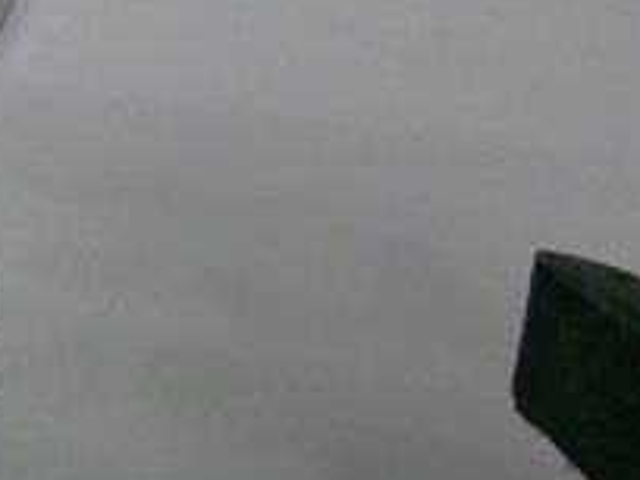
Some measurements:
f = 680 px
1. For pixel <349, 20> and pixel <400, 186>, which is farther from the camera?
Pixel <349, 20>
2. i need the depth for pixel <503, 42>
0.195 metres
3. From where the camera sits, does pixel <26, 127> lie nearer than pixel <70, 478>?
No
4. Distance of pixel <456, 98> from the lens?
0.180 metres
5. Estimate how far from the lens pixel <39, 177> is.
0.148 metres
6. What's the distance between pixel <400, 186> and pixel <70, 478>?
0.095 metres
